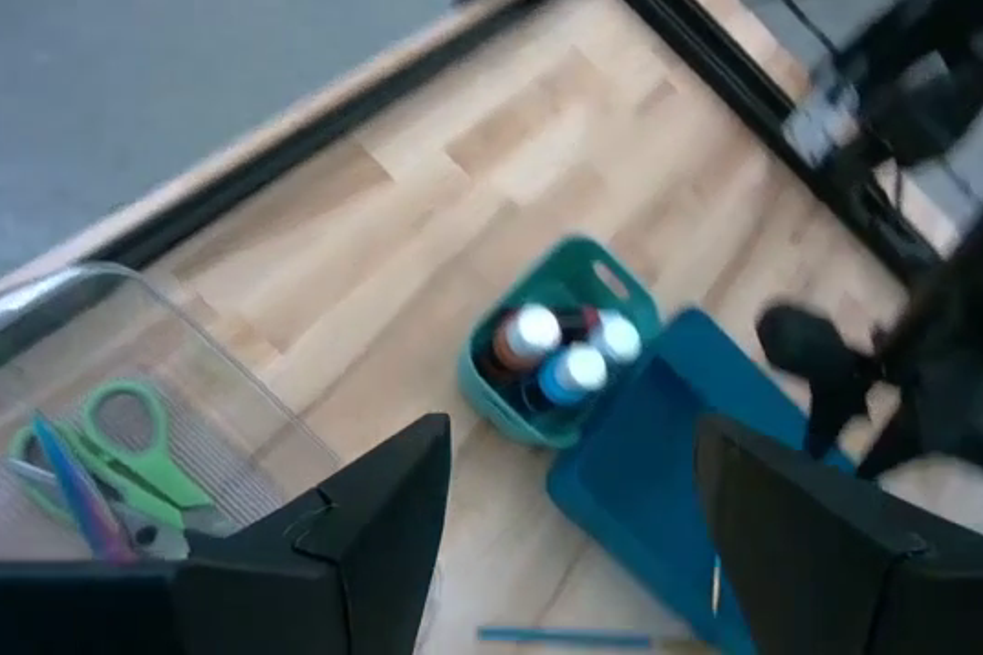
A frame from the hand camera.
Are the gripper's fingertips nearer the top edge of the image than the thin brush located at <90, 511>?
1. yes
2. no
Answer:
1
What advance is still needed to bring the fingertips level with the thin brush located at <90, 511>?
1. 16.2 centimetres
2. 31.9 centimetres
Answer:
1
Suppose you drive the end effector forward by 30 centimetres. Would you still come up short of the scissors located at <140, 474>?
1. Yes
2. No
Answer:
2
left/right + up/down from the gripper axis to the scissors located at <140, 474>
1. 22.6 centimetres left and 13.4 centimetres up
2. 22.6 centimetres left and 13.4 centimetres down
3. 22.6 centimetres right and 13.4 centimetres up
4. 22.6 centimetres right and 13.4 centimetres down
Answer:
2
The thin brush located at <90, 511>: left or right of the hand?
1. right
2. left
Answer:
2
